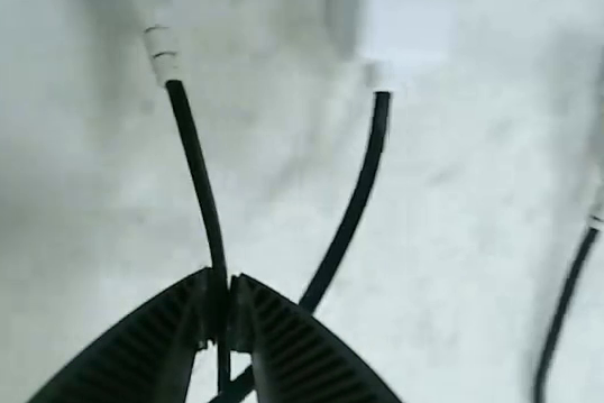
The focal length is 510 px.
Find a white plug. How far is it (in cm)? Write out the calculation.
Pixel: (391, 10)
Edge pixels: (327, 21), (451, 21)
Apparent size = 451 - 327 = 124 px
Real size ≈ 3.7 cm
Depth = focal length * real size / apparent size = 510 * 3.7 / 124 = 15.2 cm
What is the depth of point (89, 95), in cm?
15.9
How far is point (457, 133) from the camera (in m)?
0.174
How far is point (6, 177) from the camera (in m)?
0.161
